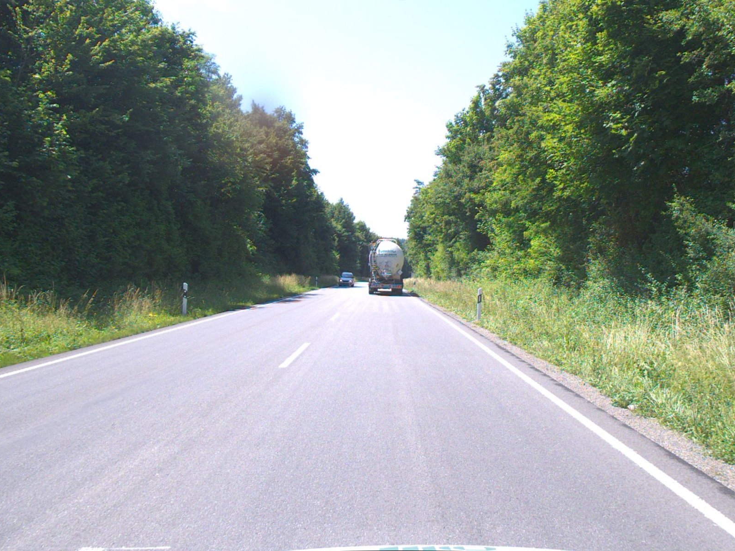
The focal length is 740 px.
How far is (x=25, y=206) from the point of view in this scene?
22.9 m

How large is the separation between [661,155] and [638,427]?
12.3 m

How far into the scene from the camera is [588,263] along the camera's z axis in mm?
25655

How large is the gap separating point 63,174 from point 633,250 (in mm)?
18725

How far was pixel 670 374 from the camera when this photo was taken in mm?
9455

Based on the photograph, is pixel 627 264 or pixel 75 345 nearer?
pixel 75 345

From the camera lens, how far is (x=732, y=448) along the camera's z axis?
655cm

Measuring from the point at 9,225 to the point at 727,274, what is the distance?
1923 centimetres

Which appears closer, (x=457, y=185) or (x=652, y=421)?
(x=652, y=421)

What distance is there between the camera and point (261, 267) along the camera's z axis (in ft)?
231

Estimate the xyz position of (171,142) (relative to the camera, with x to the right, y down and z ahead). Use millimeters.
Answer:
(-8579, -5565, 32864)

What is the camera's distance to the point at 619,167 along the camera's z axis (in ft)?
66.8

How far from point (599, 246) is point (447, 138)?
123 ft

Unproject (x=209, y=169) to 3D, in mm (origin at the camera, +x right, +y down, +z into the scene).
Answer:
(-8854, -5662, 42053)

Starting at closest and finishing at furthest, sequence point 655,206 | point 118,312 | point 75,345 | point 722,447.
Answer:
point 722,447
point 75,345
point 655,206
point 118,312

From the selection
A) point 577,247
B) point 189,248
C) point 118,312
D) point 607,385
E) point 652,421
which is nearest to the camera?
point 652,421

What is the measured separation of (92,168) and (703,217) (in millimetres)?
22950

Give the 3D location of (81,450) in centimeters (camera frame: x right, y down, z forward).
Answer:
(-248, 144, 654)

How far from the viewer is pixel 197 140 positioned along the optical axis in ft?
138

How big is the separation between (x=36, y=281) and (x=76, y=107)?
9812mm

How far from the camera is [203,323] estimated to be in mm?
22033

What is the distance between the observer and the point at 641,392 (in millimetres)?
9150

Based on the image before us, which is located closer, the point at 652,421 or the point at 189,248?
the point at 652,421
